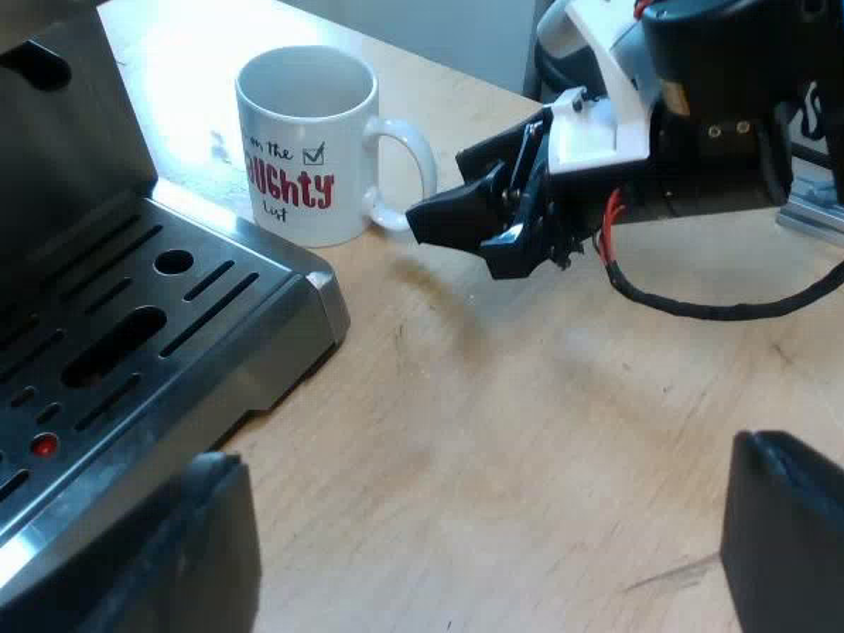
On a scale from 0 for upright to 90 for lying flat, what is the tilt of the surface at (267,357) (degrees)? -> Roughly 13 deg.
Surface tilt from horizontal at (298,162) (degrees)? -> Roughly 89 deg.
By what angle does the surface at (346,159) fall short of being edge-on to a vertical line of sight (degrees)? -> Roughly 1 deg.
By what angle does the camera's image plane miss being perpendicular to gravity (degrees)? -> Roughly 44 deg.
